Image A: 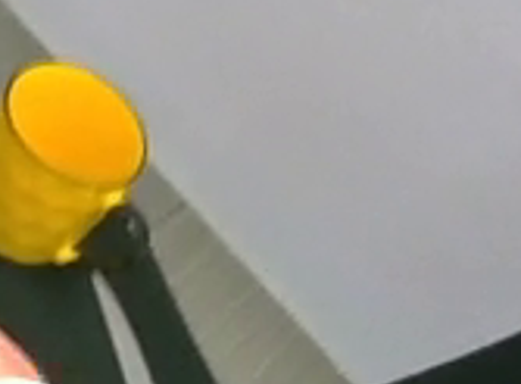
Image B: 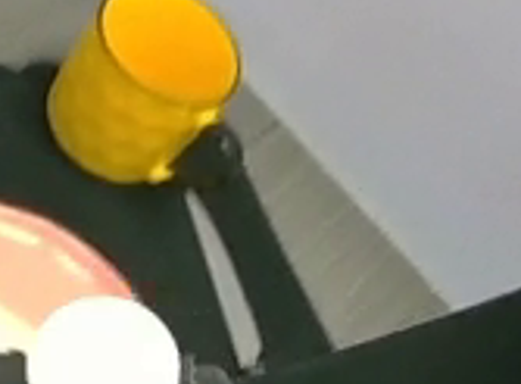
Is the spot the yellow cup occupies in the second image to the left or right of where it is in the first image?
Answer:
right
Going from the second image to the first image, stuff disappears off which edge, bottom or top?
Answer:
bottom
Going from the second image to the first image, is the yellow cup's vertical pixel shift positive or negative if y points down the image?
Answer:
positive
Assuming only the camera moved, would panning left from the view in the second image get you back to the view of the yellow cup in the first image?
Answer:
no
